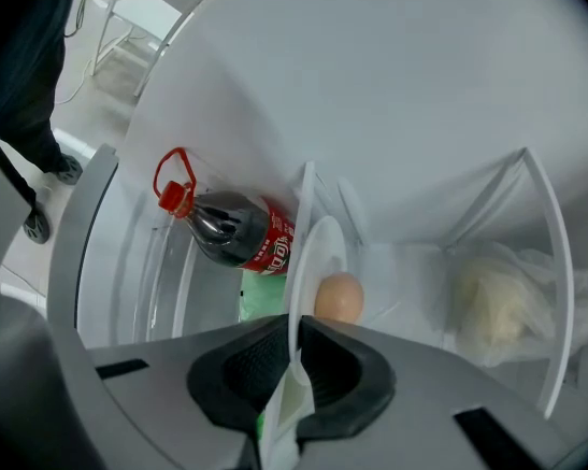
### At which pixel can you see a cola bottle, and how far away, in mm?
(x=233, y=231), 173 millimetres

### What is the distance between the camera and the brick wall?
I don't see the brick wall anywhere in the frame.

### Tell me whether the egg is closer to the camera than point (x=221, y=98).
No.

